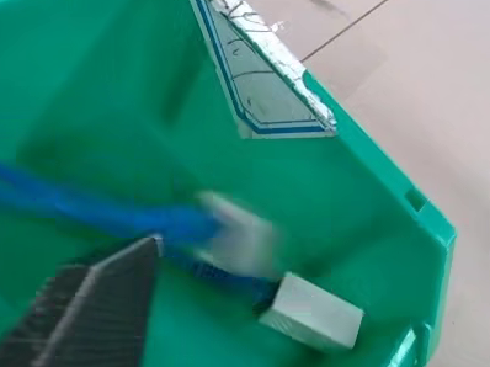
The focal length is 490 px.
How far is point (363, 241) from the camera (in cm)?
18.8
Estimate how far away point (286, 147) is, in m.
0.185
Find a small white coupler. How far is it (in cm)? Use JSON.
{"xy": [309, 314], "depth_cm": 19.5}
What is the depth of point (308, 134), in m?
0.176
